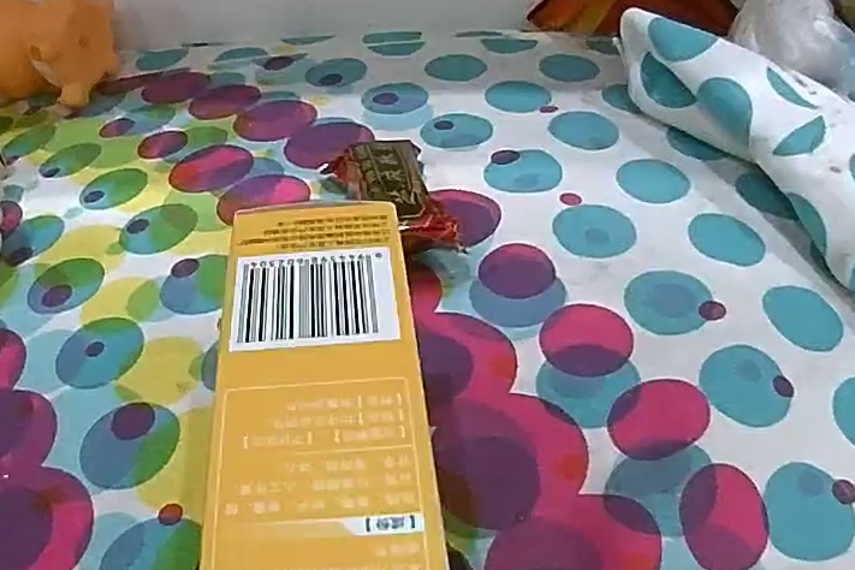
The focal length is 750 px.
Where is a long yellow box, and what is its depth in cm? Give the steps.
Pixel: (316, 433)
Edge pixels: (208, 487), (437, 487)
Size in the image = 437 − 208 = 229 px
Real size ≈ 2.9 cm
Distance = focal length × real size ÷ size in the image = 750 × 2.9 ÷ 229 = 9.5 cm
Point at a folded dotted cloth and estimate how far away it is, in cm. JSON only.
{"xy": [853, 219], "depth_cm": 16.4}
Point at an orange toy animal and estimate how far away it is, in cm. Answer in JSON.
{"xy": [34, 36], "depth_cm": 27.0}
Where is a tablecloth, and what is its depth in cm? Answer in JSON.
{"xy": [694, 350], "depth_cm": 16.9}
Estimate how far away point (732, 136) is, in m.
0.20
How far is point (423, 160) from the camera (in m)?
0.23
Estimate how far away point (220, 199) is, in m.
0.23
